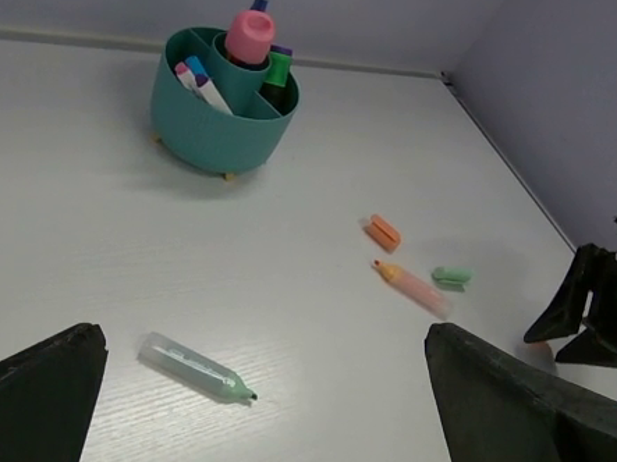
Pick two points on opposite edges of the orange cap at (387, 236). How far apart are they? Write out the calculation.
True span ≈ 4.3 cm
Edges: (370, 221), (398, 246)
Span in pixels = √((398 − 370)² + (246 − 221)²) = 38 px
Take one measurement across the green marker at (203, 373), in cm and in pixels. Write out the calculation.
True span ≈ 10.1 cm
Edges: (145, 344), (255, 400)
Span in pixels = √((255 − 145)² + (400 − 344)²) = 123 px
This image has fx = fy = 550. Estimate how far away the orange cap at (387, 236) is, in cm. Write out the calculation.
Distance from the camera = focal length × true span ÷ span in pixels = 550 × 4.3 ÷ 38 = 62.2 cm
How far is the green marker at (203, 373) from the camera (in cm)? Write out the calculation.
Distance from the camera = focal length × true span ÷ span in pixels = 550 × 10.1 ÷ 123 = 45.2 cm
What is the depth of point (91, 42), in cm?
65.7
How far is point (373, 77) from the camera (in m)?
0.86
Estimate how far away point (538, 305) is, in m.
0.69
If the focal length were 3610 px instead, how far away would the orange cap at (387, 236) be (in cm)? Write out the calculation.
Distance from the camera = focal length × true span ÷ span in pixels = 3610 × 4.3 ÷ 38 = 408.5 cm
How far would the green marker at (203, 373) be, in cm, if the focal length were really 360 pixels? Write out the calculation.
Distance from the camera = focal length × true span ÷ span in pixels = 360 × 10.1 ÷ 123 = 29.6 cm
